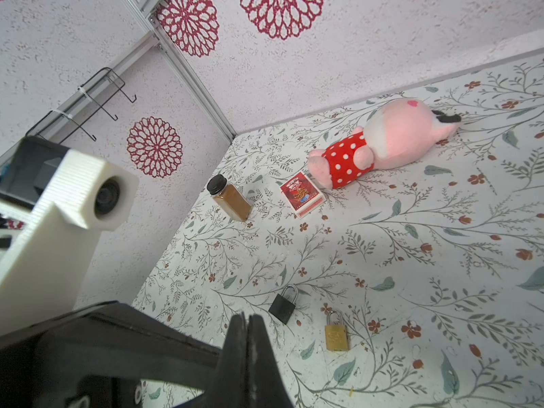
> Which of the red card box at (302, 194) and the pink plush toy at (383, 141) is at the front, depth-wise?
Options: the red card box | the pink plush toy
the pink plush toy
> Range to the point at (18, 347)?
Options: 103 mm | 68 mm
68 mm
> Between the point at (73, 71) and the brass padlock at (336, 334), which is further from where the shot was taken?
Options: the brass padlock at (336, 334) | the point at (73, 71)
the point at (73, 71)
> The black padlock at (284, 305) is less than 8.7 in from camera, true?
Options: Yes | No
No
